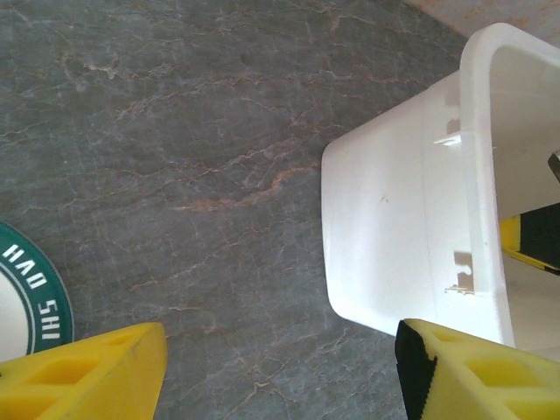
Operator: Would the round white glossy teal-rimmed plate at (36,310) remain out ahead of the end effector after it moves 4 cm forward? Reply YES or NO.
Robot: YES.
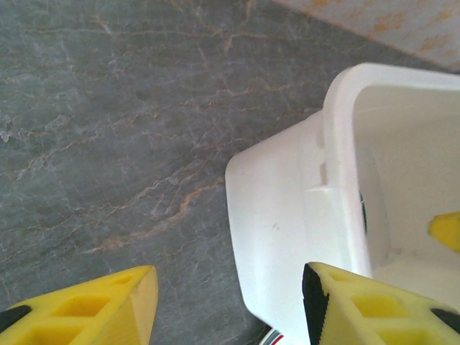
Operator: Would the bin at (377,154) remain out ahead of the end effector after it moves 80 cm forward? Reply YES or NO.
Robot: NO.
